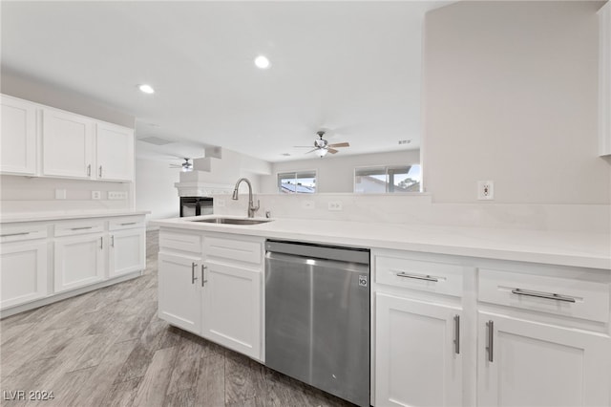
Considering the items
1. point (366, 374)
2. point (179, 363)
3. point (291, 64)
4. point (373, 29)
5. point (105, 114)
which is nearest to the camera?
point (366, 374)

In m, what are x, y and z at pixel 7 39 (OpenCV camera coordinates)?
(-2.54, -1.39, 1.94)

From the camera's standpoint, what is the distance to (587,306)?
753 millimetres

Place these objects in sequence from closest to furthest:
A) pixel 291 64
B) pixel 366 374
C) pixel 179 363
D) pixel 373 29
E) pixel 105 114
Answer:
pixel 366 374, pixel 179 363, pixel 373 29, pixel 291 64, pixel 105 114

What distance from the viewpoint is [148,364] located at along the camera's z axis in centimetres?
150

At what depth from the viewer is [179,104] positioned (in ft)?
10.9

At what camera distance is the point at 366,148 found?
243 inches

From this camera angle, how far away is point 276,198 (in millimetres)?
2068

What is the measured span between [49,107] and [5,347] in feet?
7.47

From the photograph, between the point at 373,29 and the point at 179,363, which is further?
the point at 373,29

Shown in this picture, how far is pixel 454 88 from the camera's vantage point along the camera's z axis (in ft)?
5.04

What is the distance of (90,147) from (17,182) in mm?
738

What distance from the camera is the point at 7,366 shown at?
57.8 inches

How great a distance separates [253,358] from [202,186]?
4744 mm

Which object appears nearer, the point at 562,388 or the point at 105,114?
the point at 562,388

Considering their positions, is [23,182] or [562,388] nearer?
[562,388]

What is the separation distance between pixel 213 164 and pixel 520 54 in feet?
18.4

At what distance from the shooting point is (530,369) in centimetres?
83

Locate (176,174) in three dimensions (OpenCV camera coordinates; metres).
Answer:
(-4.79, -1.08, 8.47)

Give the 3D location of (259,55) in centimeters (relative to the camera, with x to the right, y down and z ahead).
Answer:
(-45, -143, 221)

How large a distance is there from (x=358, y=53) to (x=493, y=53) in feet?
3.67

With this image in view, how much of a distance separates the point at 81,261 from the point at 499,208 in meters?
3.89

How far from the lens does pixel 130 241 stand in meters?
3.03
